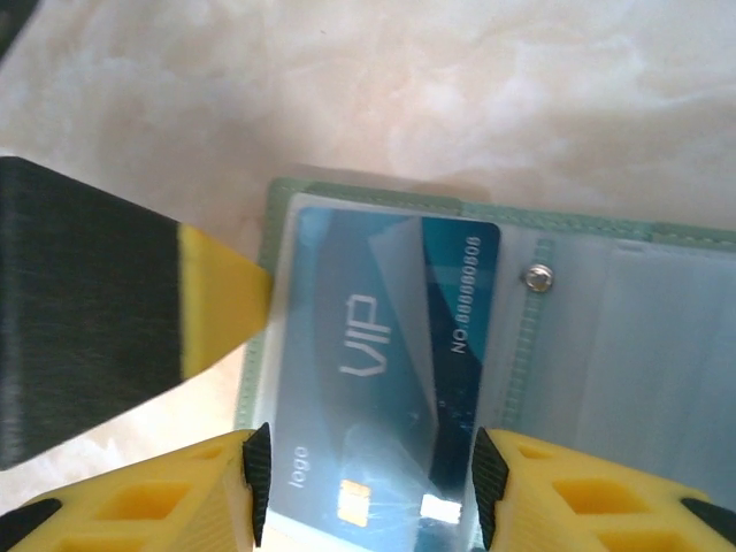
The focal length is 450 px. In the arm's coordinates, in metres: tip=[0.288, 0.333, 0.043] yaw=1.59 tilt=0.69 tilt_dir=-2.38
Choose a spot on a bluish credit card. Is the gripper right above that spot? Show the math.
Bluish credit card: pixel (389, 299)
Going straight down, the gripper lands at: (414, 424)
Gap right in the image ≈ -0.005 m
Gap up in the image ≈ 0.031 m
Image right, in the arm's axes = (cos(yaw), sin(yaw)) = (cos(1.59), sin(1.59)) = (-0.019, 1.000)
Image up, in the arm's axes = (-sin(yaw), cos(yaw)) = (-1.000, -0.019)
Move = gap right × image right + gap up × image up = -0.005 × (-0.019, 1.000) + 0.031 × (-1.000, -0.019) = (-0.031, -0.006) m
Target = tip + move = (0.288, 0.333) + (-0.031, -0.006) = (0.257, 0.327) m
Distance to move = √((-0.031)² + (-0.006)²) = 0.032 m
Lined up (within 0.02 m)? 0.032 ≥ 0.02, so no
